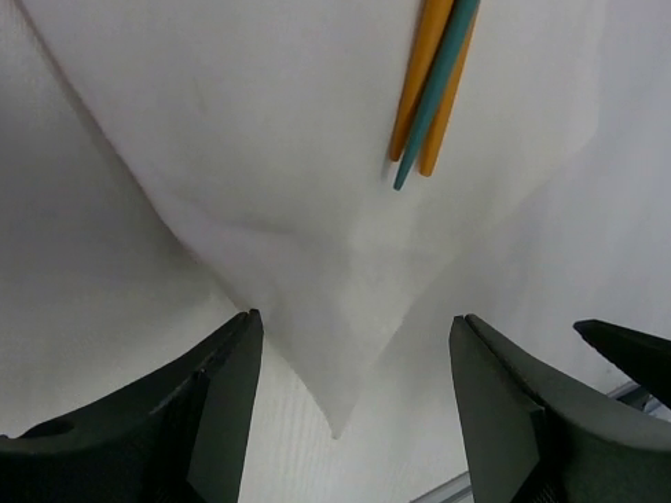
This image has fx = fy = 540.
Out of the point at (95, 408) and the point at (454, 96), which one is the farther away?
point at (454, 96)
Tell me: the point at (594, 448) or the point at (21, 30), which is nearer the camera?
point at (594, 448)
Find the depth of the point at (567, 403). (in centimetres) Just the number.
8.5
